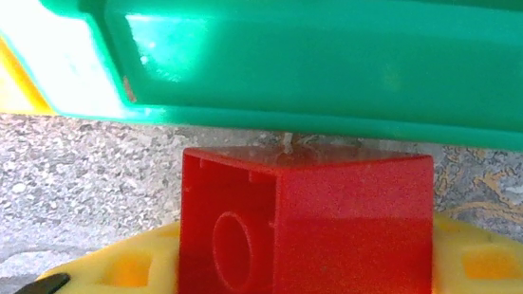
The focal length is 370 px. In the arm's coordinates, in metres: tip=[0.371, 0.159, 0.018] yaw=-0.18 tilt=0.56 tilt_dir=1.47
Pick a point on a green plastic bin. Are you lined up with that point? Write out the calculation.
Green plastic bin: at (416, 47)
Spot straight below the gripper: (309, 233)
Gap right in the picture ≈ 0.019 m
Gap up in the picture ≈ 0.037 m
Picture right, in the arm's axes = (cos(yaw), sin(yaw)) = (cos(-0.18), sin(-0.18)) = (0.984, -0.179)
Picture up, in the arm's axes = (-sin(yaw), cos(yaw)) = (0.179, 0.984)
Move = gap right · picture right + gap up · picture up = 0.019 · (0.984, -0.179) + 0.037 · (0.179, 0.984) = (0.025, 0.033) m
New position = tip + move = (0.371, 0.159) + (0.025, 0.033) = (0.396, 0.192) m
Distance to move = √(0.025² + 0.033²) = 0.041 m
Lined up (within 0.02 m)? 0.041 ≥ 0.02, so no
